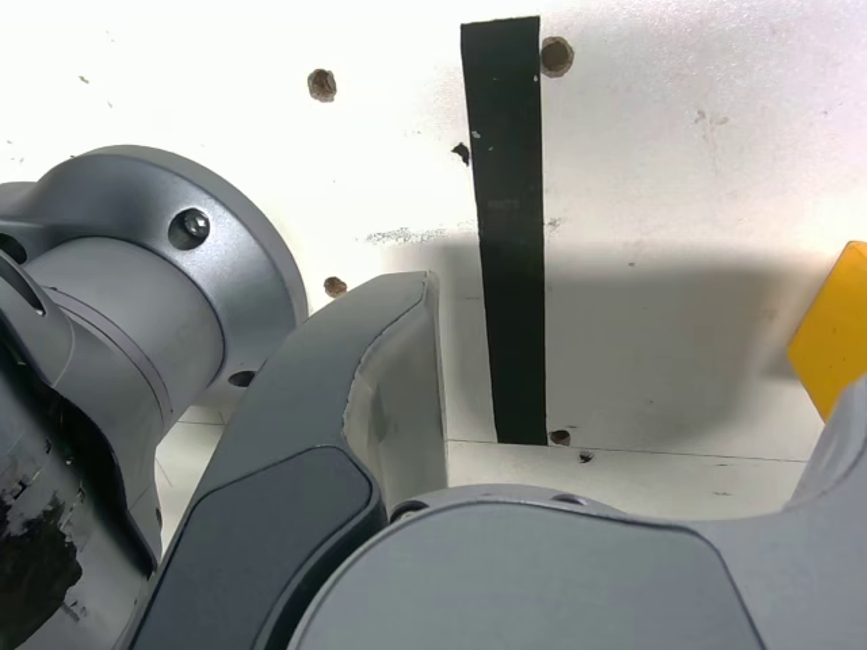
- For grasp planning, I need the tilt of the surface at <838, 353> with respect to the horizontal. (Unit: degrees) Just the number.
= 89
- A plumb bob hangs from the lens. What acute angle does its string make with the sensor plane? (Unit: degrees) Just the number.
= 54
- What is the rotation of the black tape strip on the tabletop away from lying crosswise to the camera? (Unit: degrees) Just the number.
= 83
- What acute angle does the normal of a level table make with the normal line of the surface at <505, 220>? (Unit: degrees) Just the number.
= 0
